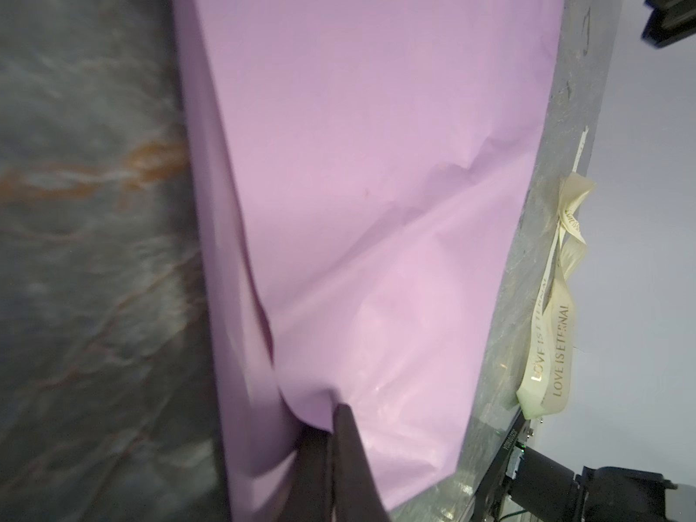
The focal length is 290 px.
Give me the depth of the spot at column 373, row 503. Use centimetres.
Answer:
Roughly 5.9 centimetres from the viewpoint.
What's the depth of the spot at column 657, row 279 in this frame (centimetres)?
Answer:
Depth: 52.4 centimetres.
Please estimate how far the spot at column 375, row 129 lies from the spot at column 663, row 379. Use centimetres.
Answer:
I'd say 73.0 centimetres.
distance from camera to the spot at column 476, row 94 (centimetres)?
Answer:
Estimated at 10.2 centimetres.
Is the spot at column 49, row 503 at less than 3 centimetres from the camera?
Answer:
no
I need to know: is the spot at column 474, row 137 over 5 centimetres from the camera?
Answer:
yes
